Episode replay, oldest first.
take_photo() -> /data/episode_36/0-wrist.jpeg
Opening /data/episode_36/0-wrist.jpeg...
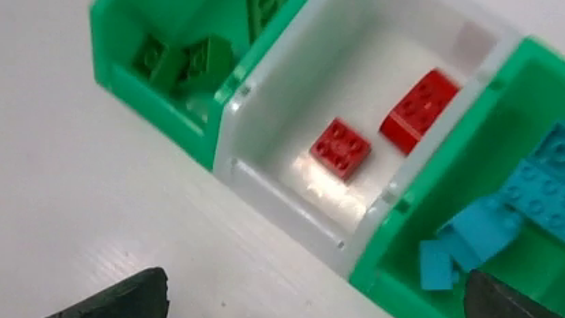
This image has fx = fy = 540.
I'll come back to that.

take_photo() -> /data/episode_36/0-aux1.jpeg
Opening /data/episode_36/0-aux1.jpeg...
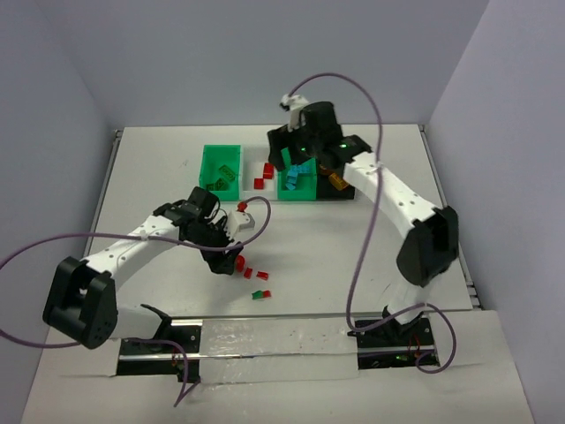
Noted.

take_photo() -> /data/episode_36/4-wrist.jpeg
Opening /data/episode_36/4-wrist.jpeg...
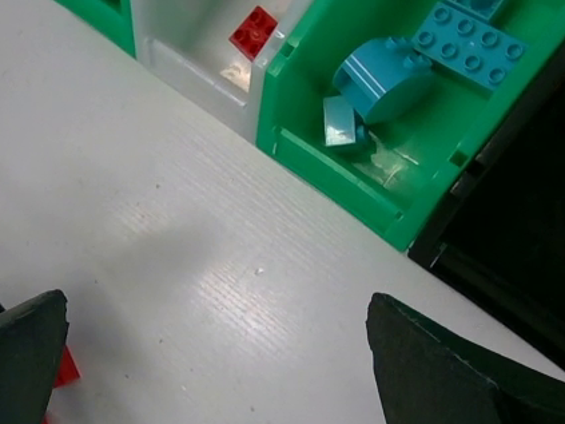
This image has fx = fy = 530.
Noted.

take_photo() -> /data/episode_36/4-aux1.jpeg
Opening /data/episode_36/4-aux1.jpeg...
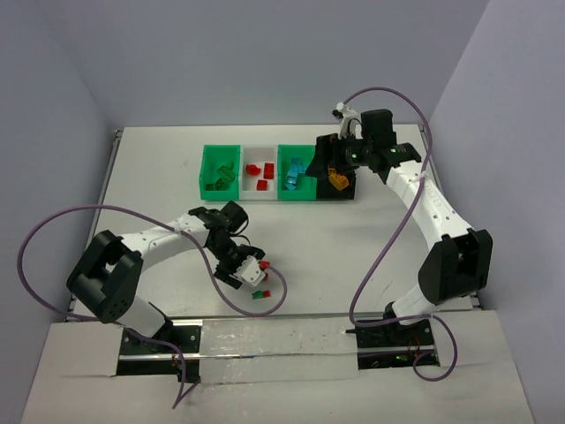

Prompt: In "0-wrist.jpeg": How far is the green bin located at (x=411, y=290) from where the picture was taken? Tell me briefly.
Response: 13.4 inches or so.

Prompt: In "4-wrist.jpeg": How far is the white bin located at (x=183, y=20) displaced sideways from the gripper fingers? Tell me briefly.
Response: About 1.4 inches left.

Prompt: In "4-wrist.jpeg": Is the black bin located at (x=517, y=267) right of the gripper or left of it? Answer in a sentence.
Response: For the black bin located at (x=517, y=267), it's right.

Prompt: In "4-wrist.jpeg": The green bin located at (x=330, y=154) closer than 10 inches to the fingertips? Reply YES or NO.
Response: YES

